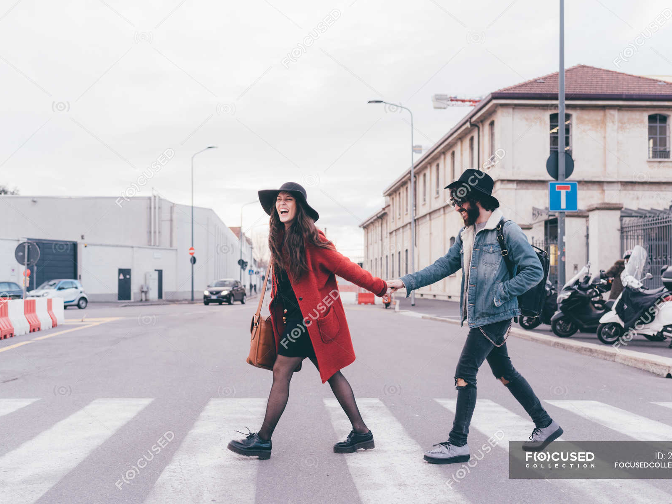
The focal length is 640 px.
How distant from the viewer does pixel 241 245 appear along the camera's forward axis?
5780cm

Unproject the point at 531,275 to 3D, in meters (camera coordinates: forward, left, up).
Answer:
(4.02, -1.24, -0.15)

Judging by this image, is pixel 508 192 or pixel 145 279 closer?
pixel 508 192

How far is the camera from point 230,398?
6.34 meters

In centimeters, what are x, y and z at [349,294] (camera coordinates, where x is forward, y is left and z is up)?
(4058, -86, -273)

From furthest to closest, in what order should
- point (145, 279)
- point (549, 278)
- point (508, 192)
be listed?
1. point (145, 279)
2. point (508, 192)
3. point (549, 278)

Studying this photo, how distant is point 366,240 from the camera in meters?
73.7

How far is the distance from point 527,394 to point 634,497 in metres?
0.96

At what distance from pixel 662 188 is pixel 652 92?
4221 mm

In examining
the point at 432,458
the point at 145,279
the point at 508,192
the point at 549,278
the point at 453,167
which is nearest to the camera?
the point at 432,458

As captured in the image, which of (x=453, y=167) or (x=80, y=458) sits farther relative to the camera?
(x=453, y=167)

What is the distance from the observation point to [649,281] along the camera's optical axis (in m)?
17.9

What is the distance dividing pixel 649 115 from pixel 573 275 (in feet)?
34.2

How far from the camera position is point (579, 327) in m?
12.5

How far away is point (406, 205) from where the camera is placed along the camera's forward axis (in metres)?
46.0

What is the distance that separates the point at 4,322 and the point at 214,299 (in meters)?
22.0

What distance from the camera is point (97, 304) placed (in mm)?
37996

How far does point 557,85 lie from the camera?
28366 mm

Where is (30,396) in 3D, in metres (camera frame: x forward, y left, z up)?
(6.49, 3.07, -1.45)

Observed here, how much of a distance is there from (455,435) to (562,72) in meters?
12.7

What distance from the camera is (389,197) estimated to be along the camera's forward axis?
54495mm

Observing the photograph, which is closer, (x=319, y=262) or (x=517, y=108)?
(x=319, y=262)

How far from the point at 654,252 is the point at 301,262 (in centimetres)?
1492
